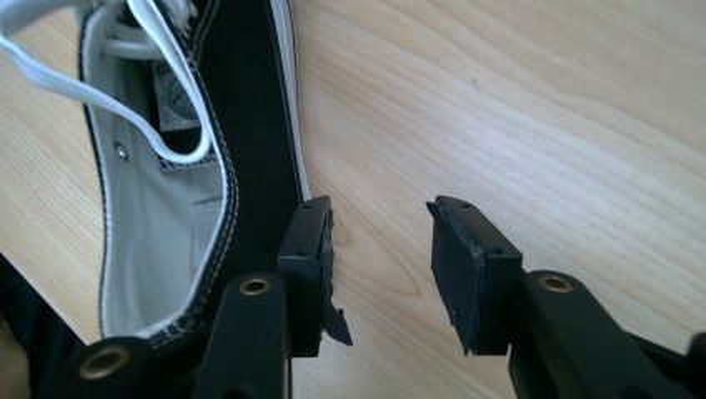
**What depth would a depth sensor at the camera report for the surface at (643, 303)?**
15.3 centimeters

**Depth estimate for the surface at (488, 120), please.**
17.8 centimeters

**From the camera, how far is the surface at (473, 255)?**
7.3 centimeters

**When you look at this picture and think about how far things are from the camera, which would you say is nearer, the surface at (258, 177) or the surface at (670, 230)?**
The surface at (258, 177)

